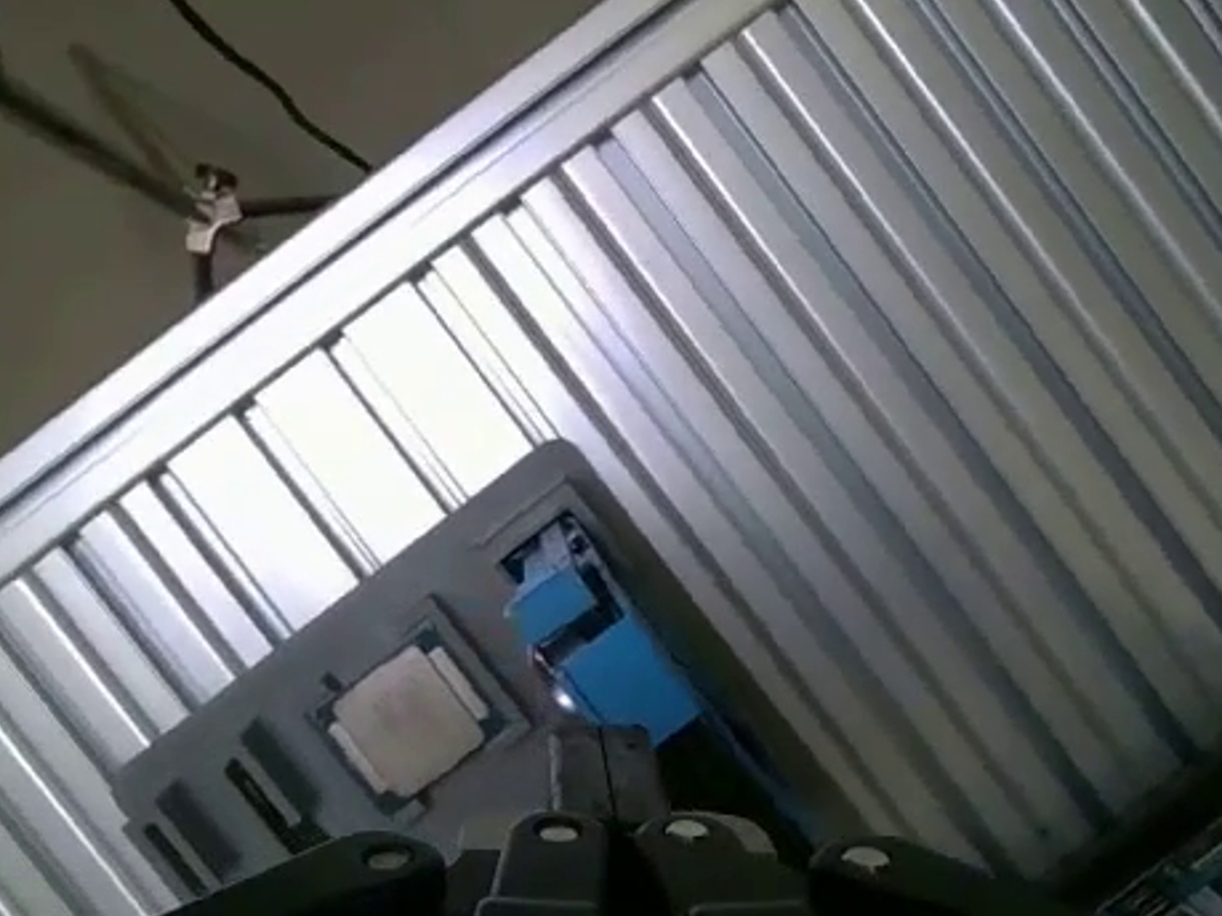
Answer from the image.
Question: how wide the small square chip near column 403, row 717 is (metres)? Round it. Use a full sentence.
Answer: The breadth of the small square chip near column 403, row 717 is about 0.04 m.

Question: The small square chip near column 403, row 717 is how far from the camera (metres)? Round it. Use a full sentence.
Answer: Looking through the camera, the small square chip near column 403, row 717 is about 0.36 m away.

